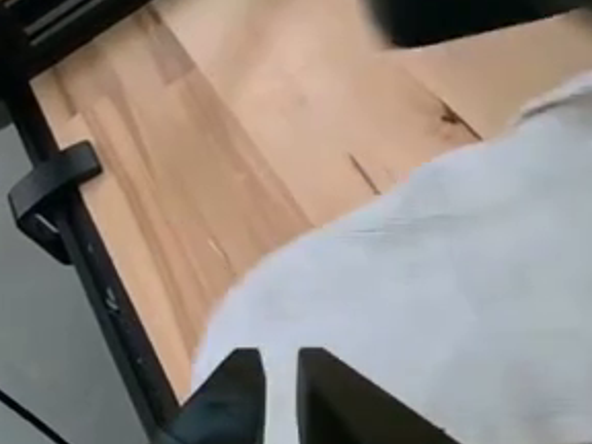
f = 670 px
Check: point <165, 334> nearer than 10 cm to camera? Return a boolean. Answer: False
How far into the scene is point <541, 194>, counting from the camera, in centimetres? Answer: It's 29.0 cm away.
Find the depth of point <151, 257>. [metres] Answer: I'd say 0.339 m.
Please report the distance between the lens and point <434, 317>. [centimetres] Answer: Depth: 27.7 cm.
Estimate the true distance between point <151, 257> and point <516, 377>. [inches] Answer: roughly 7.2 in
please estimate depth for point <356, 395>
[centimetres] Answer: 8.5 cm.
